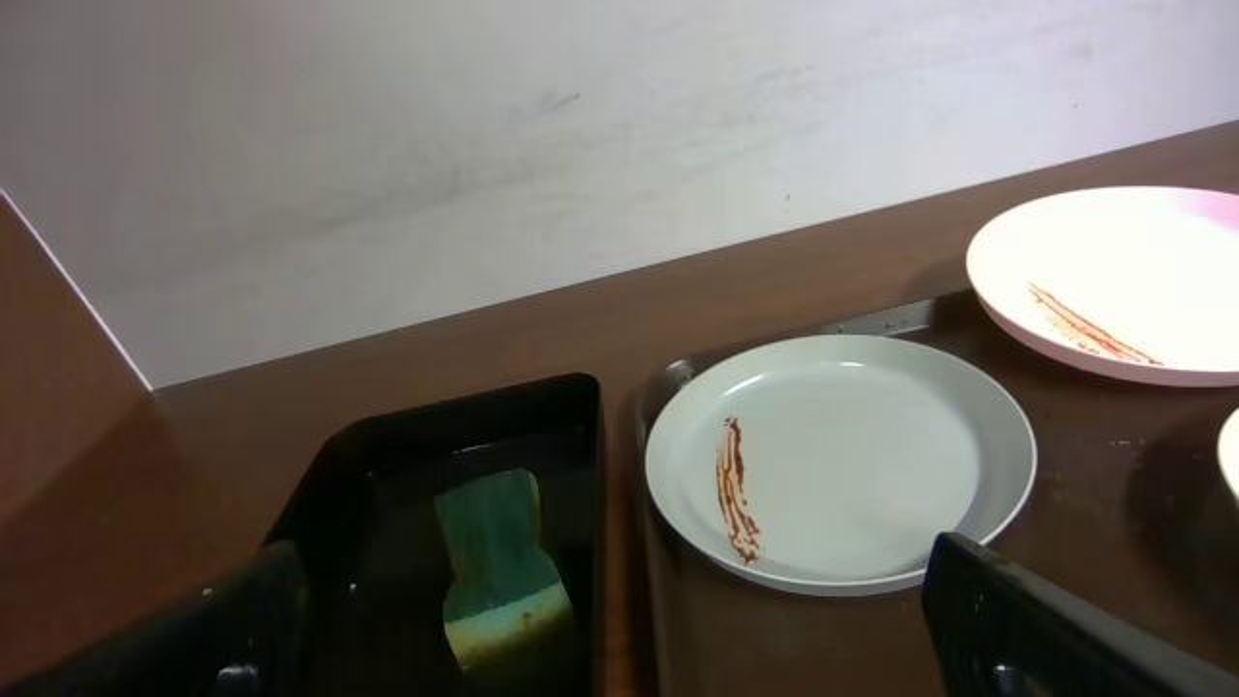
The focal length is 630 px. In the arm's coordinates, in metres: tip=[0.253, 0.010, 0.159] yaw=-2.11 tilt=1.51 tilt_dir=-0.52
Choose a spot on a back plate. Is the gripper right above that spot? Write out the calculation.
Back plate: at (1133, 283)
Where the gripper would land: below the image
Offset right in the image ~ 0.285 m
Offset up in the image ~ 0.289 m
Image right, in the arm's axes = (cos(yaw), sin(yaw)) = (cos(-2.11), sin(-2.11)) = (-0.513, -0.858)
Image up, in the arm's axes = (-sin(yaw), cos(yaw)) = (0.858, -0.513)
Move = offset right * image right + offset up * image up = 0.285 * (-0.513, -0.858) + 0.289 * (0.858, -0.513) = (0.102, -0.393) m
Target = tip + move = (0.253, 0.010) + (0.102, -0.393) = (0.355, -0.383) m
Distance to move = sqrt(0.102**2 + (-0.393)**2) = 0.406 m
Lined up (within 0.02 m)? 0.406 >= 0.02, so no
